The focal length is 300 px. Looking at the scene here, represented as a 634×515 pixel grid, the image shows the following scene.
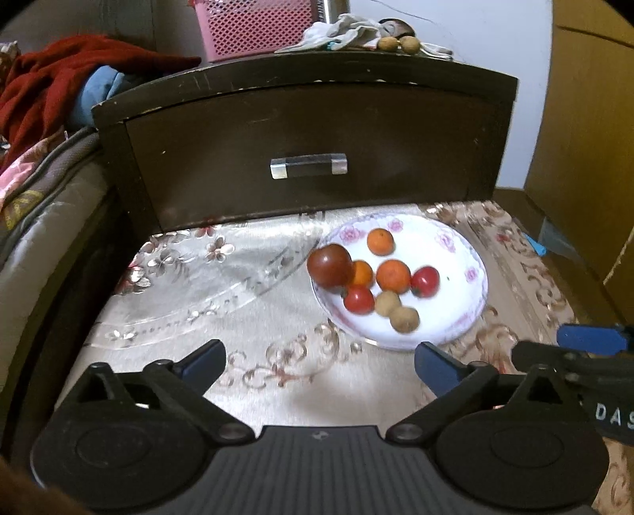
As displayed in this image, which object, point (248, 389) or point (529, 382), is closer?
point (529, 382)

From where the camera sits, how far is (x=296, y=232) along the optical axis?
374 mm

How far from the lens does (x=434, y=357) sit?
0.114 m

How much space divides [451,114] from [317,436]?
36.8 cm

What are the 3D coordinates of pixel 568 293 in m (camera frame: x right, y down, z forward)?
(0.707, 0.055, 0.614)

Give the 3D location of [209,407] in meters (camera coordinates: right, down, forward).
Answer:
(-0.029, 0.036, 0.069)

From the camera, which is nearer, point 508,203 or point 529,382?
point 529,382

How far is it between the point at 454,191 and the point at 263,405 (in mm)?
361

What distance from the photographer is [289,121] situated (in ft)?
0.987

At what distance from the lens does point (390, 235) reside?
0.326 metres

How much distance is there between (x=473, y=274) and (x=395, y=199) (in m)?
0.157

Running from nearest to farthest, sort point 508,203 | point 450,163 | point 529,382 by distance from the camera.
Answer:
point 529,382
point 450,163
point 508,203

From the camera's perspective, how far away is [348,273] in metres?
0.274

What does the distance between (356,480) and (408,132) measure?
14.02 inches

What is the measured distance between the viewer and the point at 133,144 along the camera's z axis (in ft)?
0.962

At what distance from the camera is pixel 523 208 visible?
0.811 meters

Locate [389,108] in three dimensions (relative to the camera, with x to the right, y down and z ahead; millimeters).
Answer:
(80, -191, 293)

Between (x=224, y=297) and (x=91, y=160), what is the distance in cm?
27.9

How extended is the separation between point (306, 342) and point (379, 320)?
0.073 meters

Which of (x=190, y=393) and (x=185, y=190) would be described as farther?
(x=185, y=190)

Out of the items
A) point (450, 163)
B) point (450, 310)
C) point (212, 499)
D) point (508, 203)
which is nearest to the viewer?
point (212, 499)

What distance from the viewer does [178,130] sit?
292mm

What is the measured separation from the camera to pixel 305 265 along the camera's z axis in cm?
34.3
